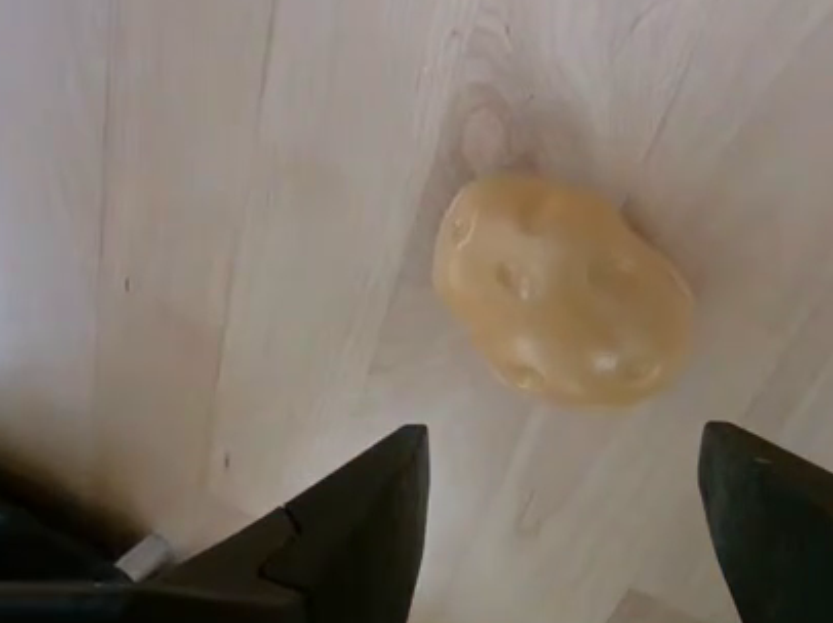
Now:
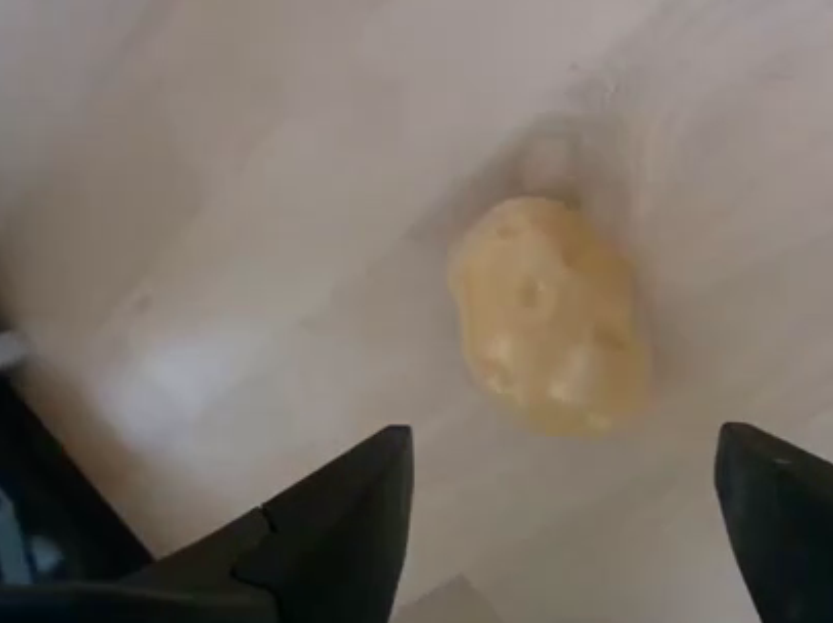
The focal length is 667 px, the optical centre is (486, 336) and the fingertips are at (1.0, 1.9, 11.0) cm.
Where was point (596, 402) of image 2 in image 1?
[641, 352]
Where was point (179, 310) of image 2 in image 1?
[256, 453]
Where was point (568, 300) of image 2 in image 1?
[548, 265]
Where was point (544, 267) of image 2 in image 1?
[507, 247]
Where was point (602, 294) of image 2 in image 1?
[580, 241]
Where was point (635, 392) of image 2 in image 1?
[683, 324]
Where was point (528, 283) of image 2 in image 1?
[500, 270]
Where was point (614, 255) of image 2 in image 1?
[586, 194]
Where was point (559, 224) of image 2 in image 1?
[503, 197]
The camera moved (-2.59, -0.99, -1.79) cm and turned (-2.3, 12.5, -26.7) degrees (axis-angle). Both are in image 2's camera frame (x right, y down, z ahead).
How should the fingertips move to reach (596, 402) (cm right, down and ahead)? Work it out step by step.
Match in image 1: (641, 352)
Lens distortion: small
Corrected for the turn = (641, 352) rotated by (2.3, -12.5, 26.7) degrees = (481, 359)
Parallax in x = 481 − 596 = -115 px
Pixels from centre = 481 − 486 = -5 px
Depth = (focal length × move right − pixels from centre × move ahead) ÷ parallax = (667 × (-2.59) − (-5) × (-1.79)) ÷ (-115) = (-1727.53 − 8.95) ÷ (-115) = -1736.48 ÷ (-115) = 15.1 cm
Right of the camera = (x − centre x) × depth ÷ focal length = (596 − 486) × 15.1 ÷ 667 = 2.5 cm
Down from the camera = (y − centre y) × depth ÷ focal length = (402 − 336) × 15.1 ÷ 667 = 1.5 cm
From the fingertips = (right, down, depth) − fingertips = (2.5, 1.5, 15.1) − (1.0, 1.9, 11.0) = (1.5, -0.4, 4.1) cm
Would the fingertips close on that exact spot? no
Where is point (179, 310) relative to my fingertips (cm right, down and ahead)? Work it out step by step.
Match in image 1: (256, 453)
Lens distortion: small
Corrected for the turn = (256, 453) rotated by (2.3, -12.5, 26.7) degrees = (57, 274)
Parallax in x = 57 − 179 = -122 px
Pixels from centre = 57 − 486 = -429 px
Depth = (focal length × move right − pixels from centre × move ahead) ÷ parallax = (667 × (-2.59) − (-429) × (-1.79)) ÷ (-122) = (-1727.53 − 767.91) ÷ (-122) = -2495.44 ÷ (-122) = 20.5 cm
Right of the camera = (x − centre x) × depth ÷ focal length = (179 − 486) × 20.5 ÷ 667 = -9.4 cm
Down from the camera = (y − centre y) × depth ÷ focal length = (310 − 336) × 20.5 ÷ 667 = -0.8 cm
From the fingertips = (right, down, depth) − fingertips = (-9.4, -0.8, 20.5) − (1.0, 1.9, 11.0) = (-10.4, -2.7, 9.5) cm
Would the fingertips close on that exact spot? no
